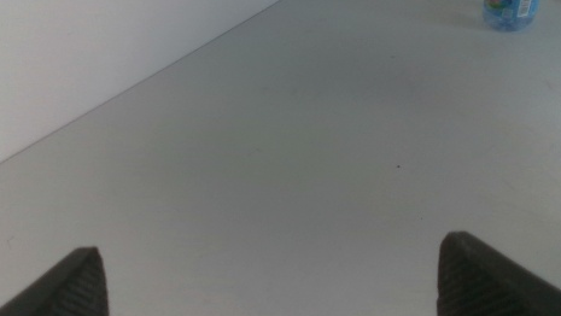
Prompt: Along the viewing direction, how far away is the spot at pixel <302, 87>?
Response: 27 inches.

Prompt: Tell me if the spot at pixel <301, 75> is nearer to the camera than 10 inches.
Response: No.

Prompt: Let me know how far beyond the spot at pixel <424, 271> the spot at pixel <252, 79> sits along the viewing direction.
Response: 9 inches.

